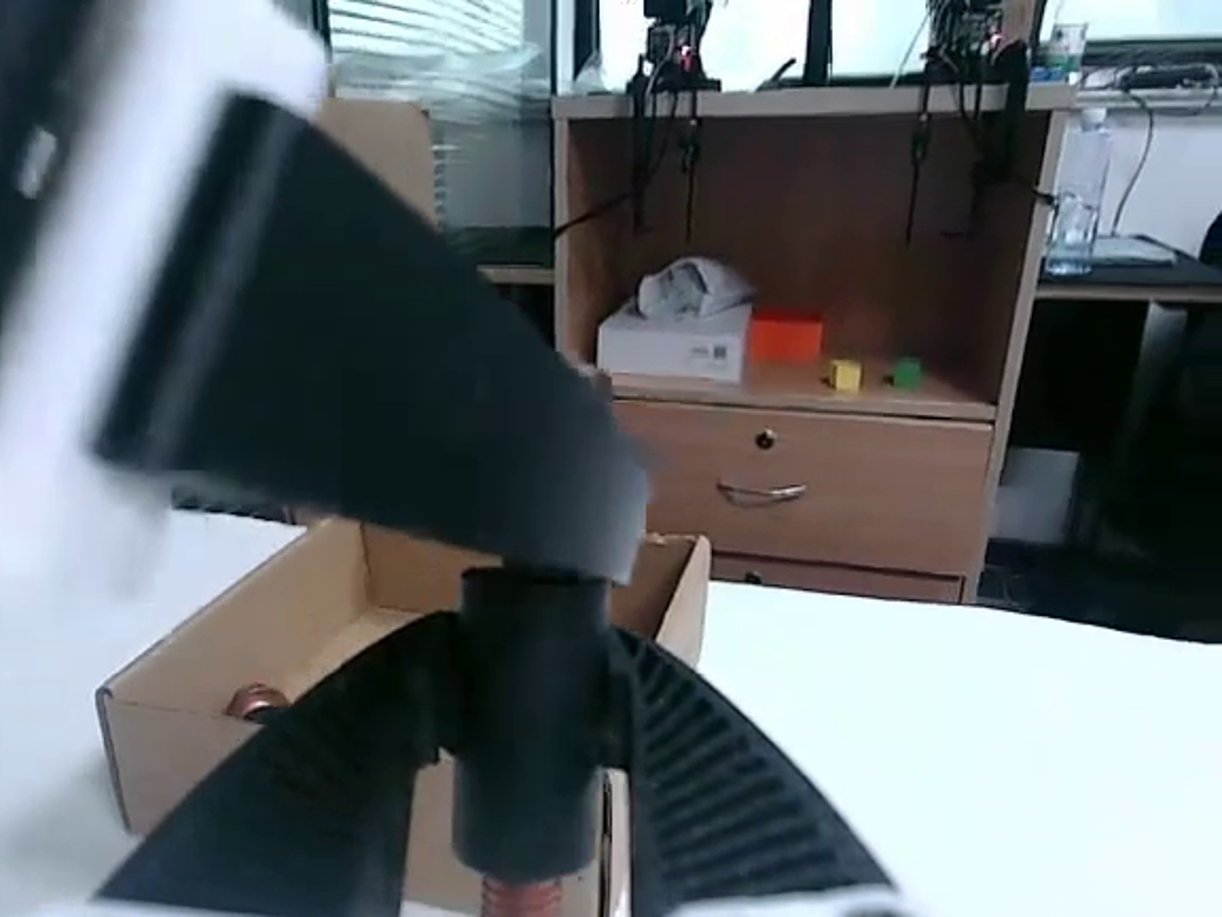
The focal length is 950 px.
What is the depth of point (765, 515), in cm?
117.8
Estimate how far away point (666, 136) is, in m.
1.08
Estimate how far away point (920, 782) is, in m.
0.32
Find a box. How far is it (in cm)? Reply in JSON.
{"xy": [697, 346], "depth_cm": 118.7}
